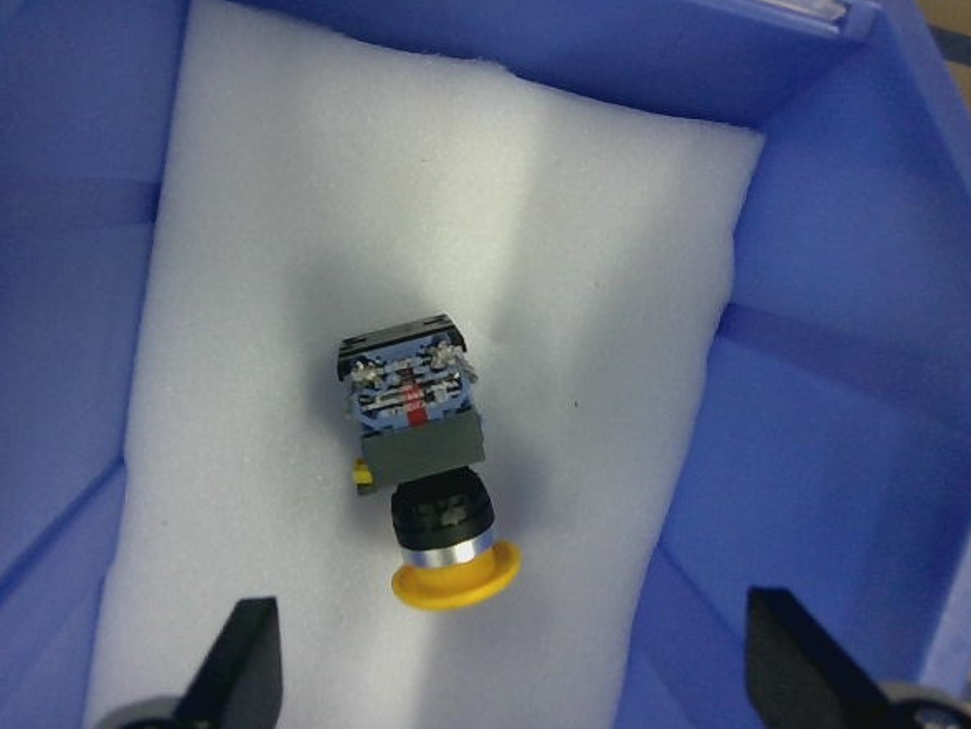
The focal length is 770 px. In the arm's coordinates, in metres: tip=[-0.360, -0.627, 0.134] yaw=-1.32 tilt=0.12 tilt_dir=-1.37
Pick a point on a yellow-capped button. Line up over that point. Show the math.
Yellow-capped button: pixel (416, 465)
Where the gripper would land: (473, 523)
Gap right in the image ≈ -0.015 m
Gap up in the image ≈ 0.018 m
Image right, in the arm's axes = (cos(yaw), sin(yaw)) = (cos(-1.32), sin(-1.32)) = (0.248, -0.969)
Image up, in the arm's axes = (-sin(yaw), cos(yaw)) = (0.969, 0.248)
Move = gap right × image right + gap up × image up = -0.015 × (0.248, -0.969) + 0.018 × (0.969, 0.248) = (0.014, 0.019) m
Goal = tip + move = (-0.360, -0.627) + (0.014, 0.019) = (-0.346, -0.608) m
Distance to move = √(0.014² + 0.019²) = 0.024 m
Lined up to begin with (within 0.02 m)? 0.024 ≥ 0.02, so no
